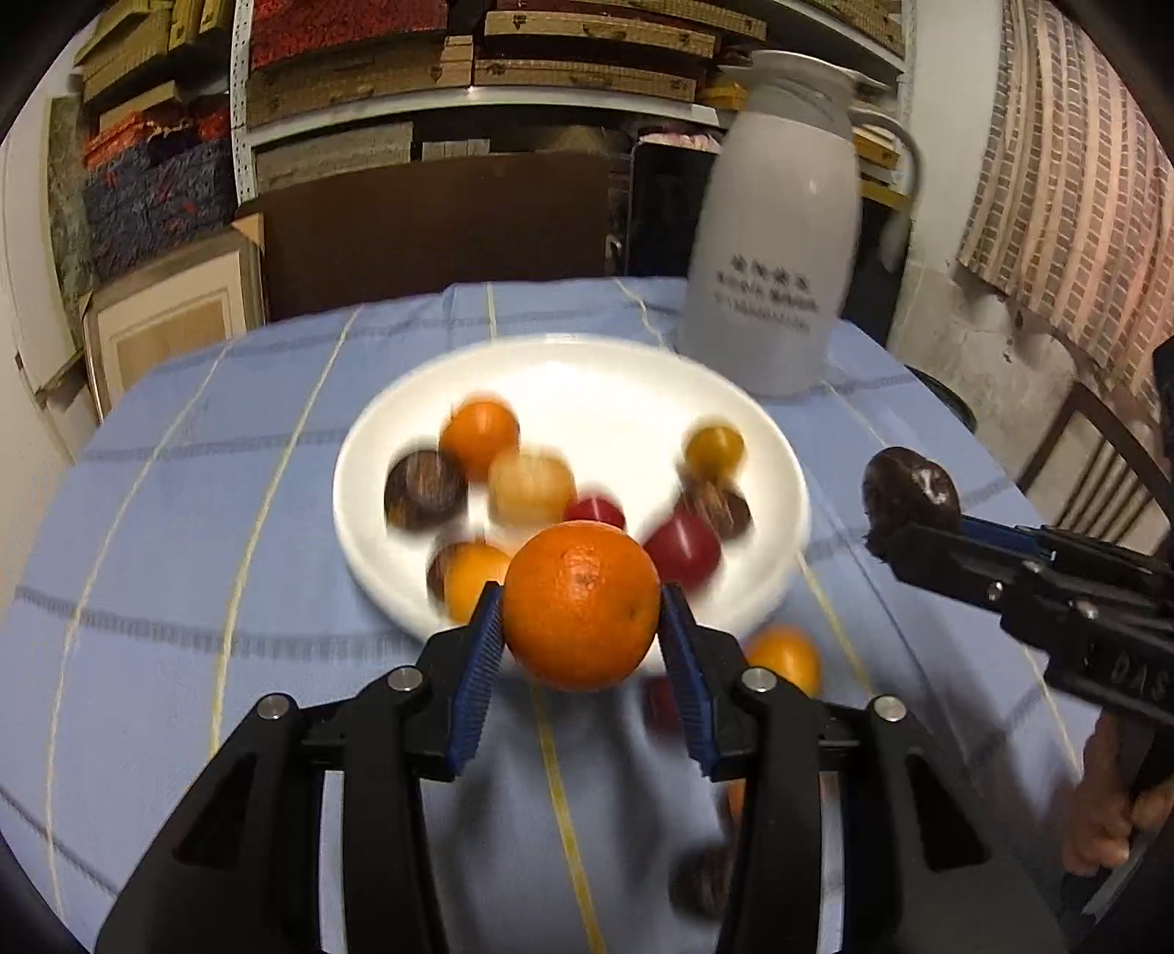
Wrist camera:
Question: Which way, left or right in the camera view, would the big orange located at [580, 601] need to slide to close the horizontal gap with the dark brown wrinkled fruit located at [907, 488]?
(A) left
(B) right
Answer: (B)

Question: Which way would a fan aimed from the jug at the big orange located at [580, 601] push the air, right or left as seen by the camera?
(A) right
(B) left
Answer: (B)

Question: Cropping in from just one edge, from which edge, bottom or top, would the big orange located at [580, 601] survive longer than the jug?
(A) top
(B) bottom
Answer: (A)

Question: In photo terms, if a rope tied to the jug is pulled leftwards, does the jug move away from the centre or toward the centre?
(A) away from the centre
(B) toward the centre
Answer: (B)

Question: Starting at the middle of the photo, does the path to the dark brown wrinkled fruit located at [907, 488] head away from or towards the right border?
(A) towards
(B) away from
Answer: (A)

